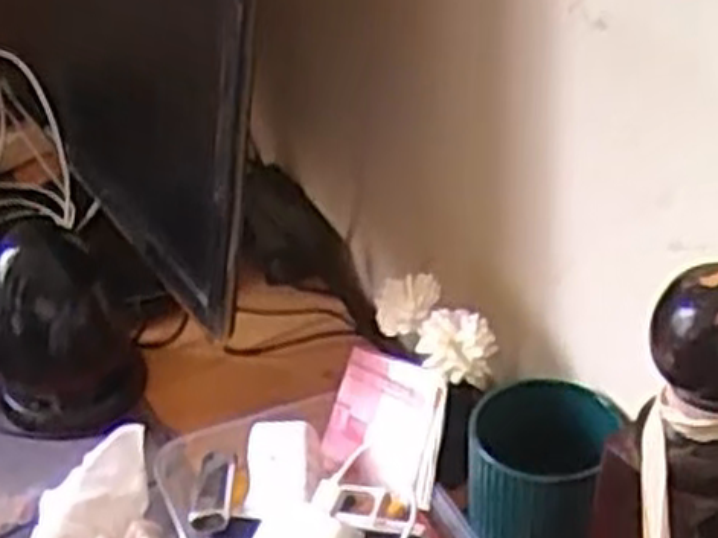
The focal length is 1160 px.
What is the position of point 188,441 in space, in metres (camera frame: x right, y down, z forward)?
(-0.100, 0.100, 0.667)

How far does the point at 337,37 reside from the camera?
82.0 cm

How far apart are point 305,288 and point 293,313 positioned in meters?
0.035

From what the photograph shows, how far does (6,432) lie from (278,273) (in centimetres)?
22.3

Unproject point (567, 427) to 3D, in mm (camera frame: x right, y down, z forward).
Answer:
(109, 83, 604)

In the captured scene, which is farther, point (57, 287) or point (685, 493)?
point (57, 287)

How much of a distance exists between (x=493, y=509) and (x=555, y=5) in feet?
0.861

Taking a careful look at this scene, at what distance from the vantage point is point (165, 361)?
794 millimetres

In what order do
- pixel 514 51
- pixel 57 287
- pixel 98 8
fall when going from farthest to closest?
pixel 98 8 > pixel 57 287 > pixel 514 51

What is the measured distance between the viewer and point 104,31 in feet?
2.867

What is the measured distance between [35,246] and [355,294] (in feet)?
0.755

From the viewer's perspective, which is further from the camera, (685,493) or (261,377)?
(261,377)

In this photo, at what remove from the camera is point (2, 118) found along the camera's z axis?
0.943 m

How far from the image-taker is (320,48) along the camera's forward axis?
83.8 cm

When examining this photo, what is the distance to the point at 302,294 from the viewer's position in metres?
0.806

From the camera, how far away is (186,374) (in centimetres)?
77.3

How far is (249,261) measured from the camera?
0.835 meters

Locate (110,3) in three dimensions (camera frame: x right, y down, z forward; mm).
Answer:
(-180, -192, 845)

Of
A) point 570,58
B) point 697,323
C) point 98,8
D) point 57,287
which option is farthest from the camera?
point 98,8

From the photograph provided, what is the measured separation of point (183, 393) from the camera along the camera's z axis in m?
0.767

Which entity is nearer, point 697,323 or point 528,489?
point 697,323

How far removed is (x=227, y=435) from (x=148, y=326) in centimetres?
14.1

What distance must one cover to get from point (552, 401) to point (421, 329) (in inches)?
3.11
